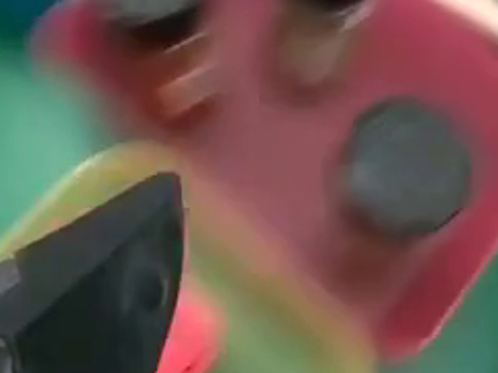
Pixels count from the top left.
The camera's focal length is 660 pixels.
Question: What gripper opening do I need for the black cap at pixel x=405, y=149 (m)?
Answer: about 0.042 m

Question: What's the camera depth reading for the black cap at pixel x=405, y=149 (m)?
Answer: about 0.214 m

Question: Report the depth value at the red tray at pixel x=264, y=145. [m]
Answer: about 0.311 m

